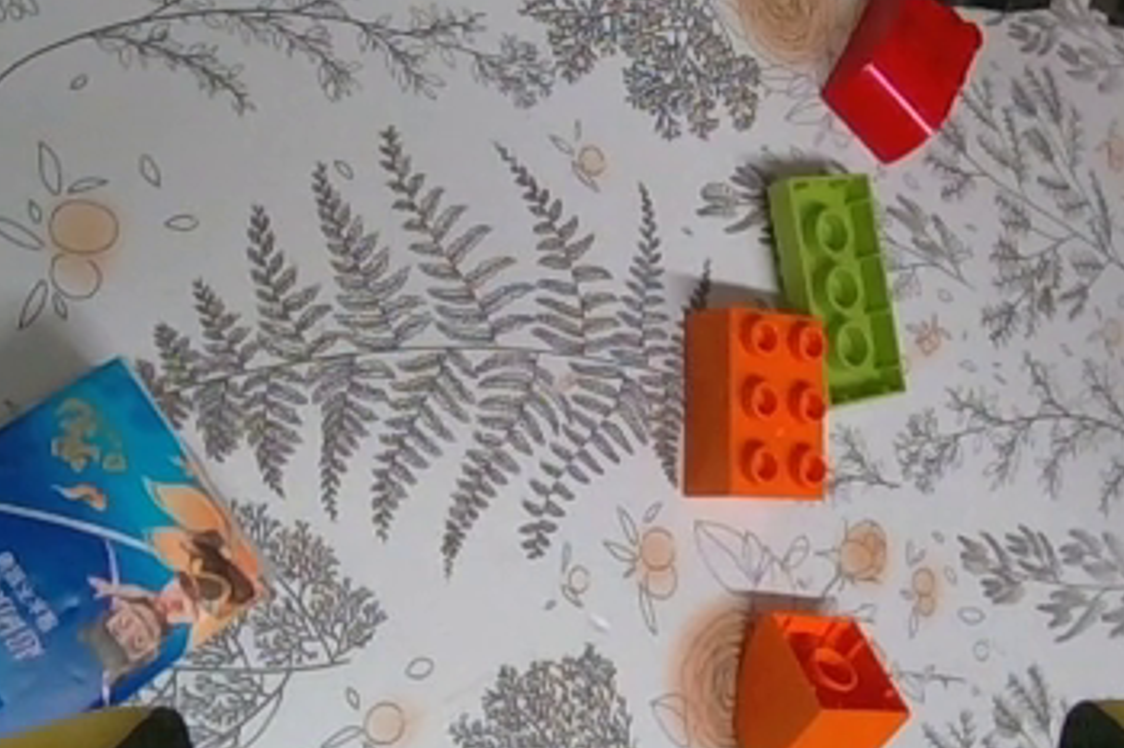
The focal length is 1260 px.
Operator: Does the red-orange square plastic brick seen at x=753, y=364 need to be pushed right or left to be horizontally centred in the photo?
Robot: left
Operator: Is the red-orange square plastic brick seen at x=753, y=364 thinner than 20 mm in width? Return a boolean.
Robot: false
